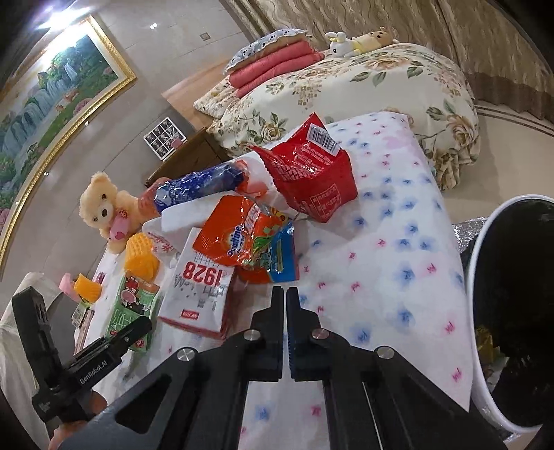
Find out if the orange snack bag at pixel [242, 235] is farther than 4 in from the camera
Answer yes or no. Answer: Yes
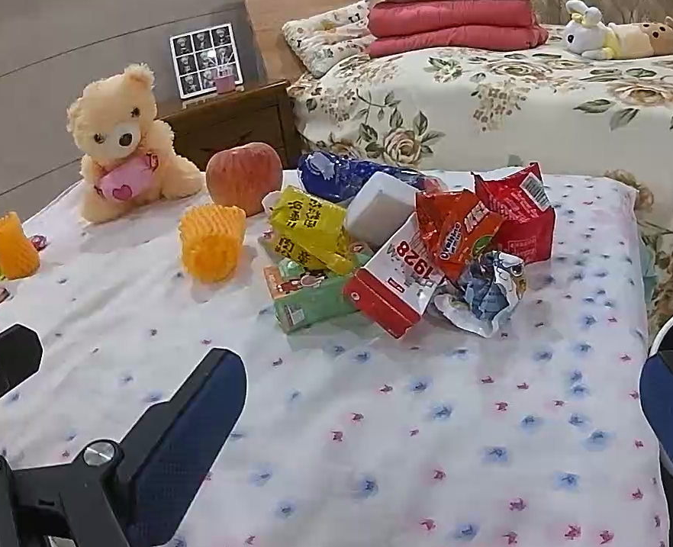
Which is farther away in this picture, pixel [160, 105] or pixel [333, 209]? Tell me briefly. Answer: Pixel [160, 105].
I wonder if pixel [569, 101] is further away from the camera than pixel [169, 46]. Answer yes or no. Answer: No
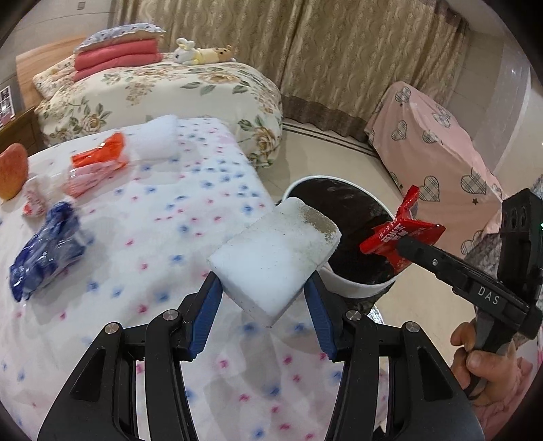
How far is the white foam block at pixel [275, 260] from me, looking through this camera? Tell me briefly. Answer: Roughly 4.2 in from the viewpoint.
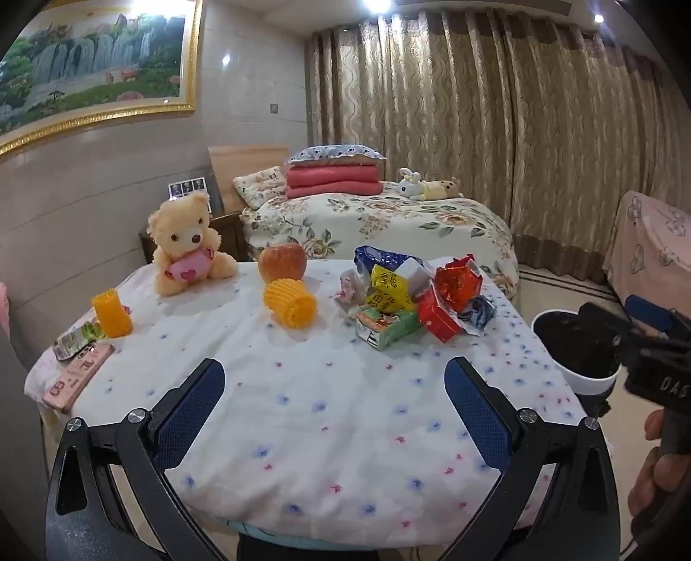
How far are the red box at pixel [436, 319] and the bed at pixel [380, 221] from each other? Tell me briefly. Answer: Around 35.0 in, point to point.
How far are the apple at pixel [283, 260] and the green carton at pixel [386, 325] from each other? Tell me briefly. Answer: I'd say 9.4 in.
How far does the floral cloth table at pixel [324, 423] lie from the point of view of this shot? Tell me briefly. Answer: The depth is 8.6 in.
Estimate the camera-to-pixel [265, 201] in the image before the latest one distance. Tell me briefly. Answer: I'd estimate 9.2 in.
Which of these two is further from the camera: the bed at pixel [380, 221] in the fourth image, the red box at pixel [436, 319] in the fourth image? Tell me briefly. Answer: That would be the bed.
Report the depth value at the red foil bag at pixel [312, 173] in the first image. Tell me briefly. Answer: Its depth is about 5.7 in.
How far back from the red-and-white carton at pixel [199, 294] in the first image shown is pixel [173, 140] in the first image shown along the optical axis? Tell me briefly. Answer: 43.8 in, approximately.
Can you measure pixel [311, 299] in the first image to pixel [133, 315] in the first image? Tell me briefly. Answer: Roughly 7.6 in in a straight line.
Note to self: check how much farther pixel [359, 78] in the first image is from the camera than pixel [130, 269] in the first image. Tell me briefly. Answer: Roughly 12.2 in farther from the camera.
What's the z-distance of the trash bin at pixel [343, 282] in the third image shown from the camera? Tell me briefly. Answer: It's 8.0 in away.
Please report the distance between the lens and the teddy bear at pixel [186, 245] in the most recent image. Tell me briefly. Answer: Roughly 18.1 in from the viewpoint.
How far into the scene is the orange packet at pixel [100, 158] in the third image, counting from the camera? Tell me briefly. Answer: The depth is 7.2 in.
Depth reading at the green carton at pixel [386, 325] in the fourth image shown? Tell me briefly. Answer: 12.2 in, roughly.
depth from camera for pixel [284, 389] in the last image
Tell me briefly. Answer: 10.5 in, roughly.
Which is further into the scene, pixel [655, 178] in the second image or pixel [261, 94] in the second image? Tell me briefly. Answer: That's pixel [261, 94] in the second image.
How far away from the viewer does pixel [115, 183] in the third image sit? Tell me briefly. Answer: 8.2 in or so.
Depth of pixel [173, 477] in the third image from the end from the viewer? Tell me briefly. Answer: Roughly 3.2 in.
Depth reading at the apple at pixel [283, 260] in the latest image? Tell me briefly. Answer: Approximately 18.6 in.
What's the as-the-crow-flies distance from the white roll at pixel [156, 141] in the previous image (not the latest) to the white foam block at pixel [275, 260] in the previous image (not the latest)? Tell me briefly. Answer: I get 8.7 in.
